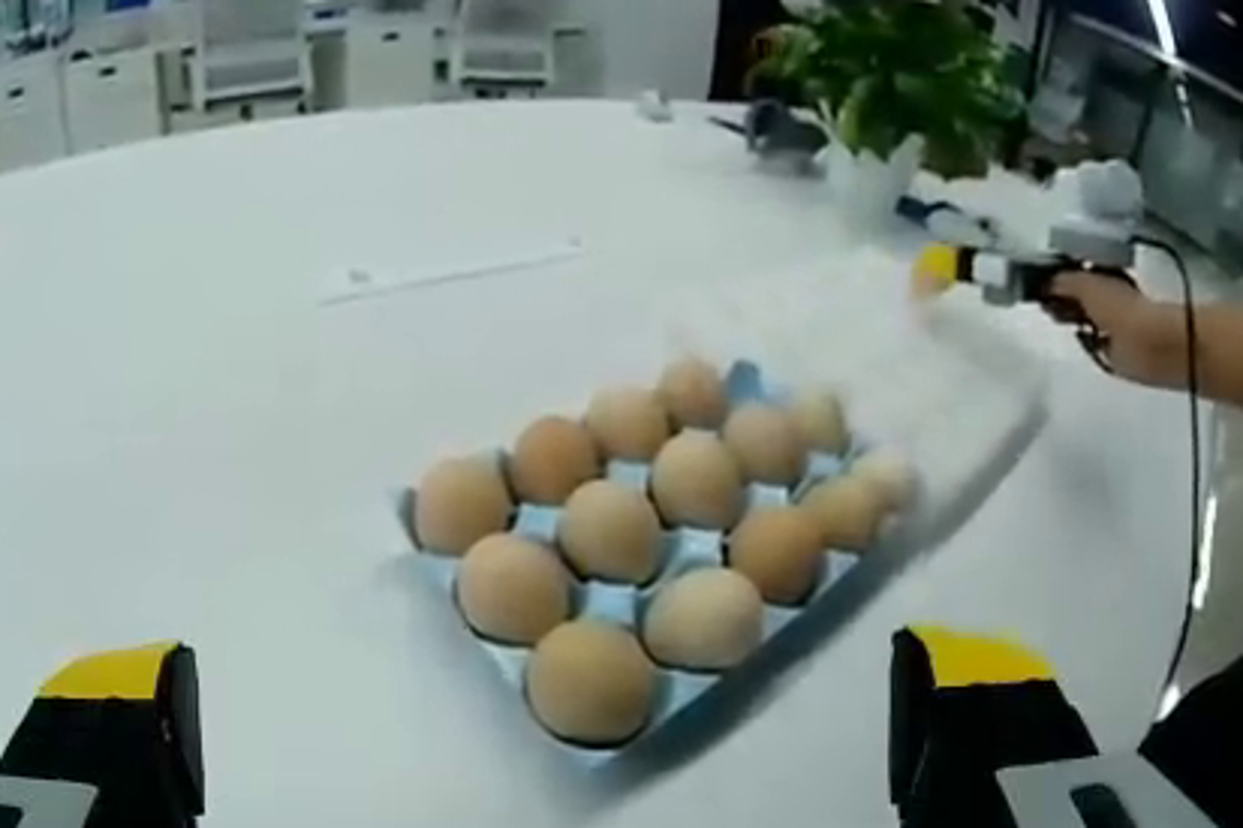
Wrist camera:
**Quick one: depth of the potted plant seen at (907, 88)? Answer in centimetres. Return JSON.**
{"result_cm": 64.0}

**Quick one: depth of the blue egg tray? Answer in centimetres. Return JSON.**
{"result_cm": 24.6}

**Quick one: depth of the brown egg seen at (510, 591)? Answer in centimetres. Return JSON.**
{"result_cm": 21.4}

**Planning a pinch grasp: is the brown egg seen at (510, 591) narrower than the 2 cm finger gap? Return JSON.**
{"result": false}

